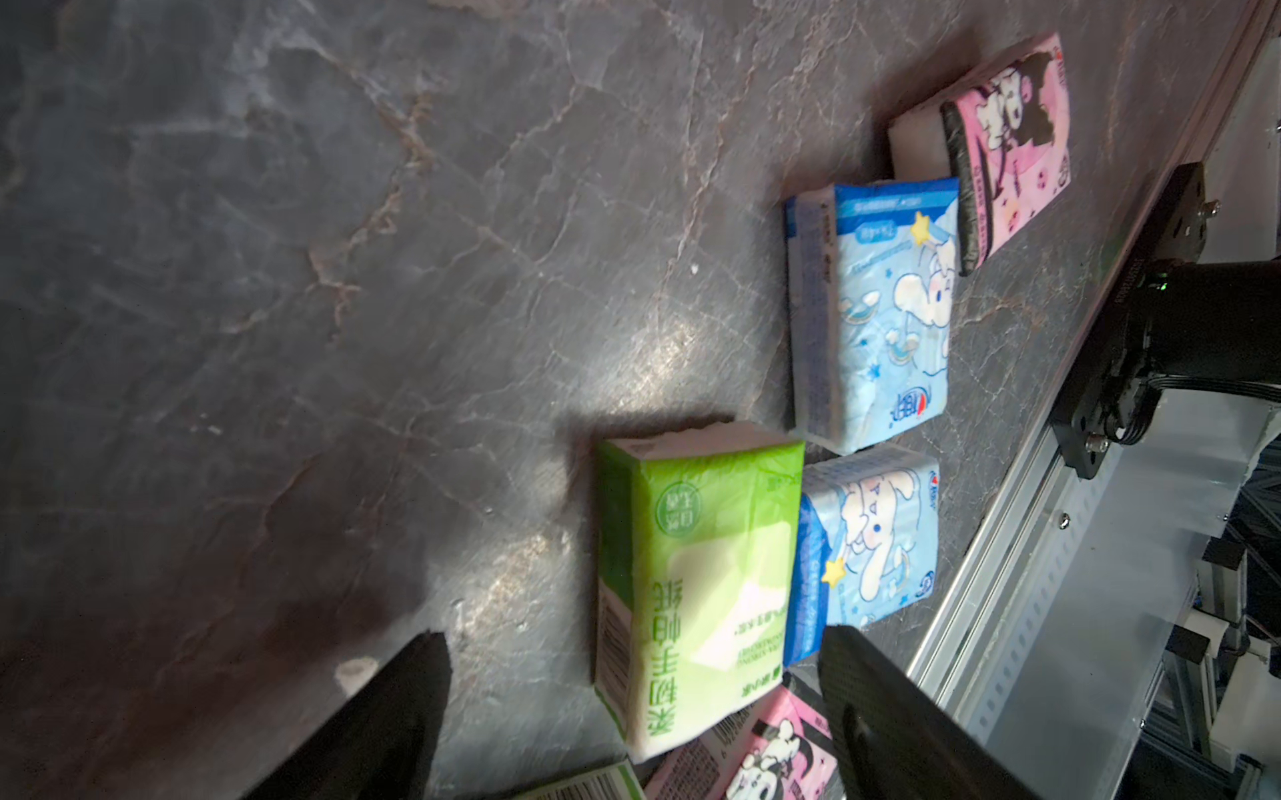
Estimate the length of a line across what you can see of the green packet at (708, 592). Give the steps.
Actual size ≈ 5.5 cm
Edges: (595, 588), (789, 595)
Size in the image = √((789 − 595)² + (595 − 588)²) = 194 px
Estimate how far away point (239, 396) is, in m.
0.085
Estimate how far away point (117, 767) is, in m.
0.085
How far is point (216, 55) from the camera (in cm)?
7.6
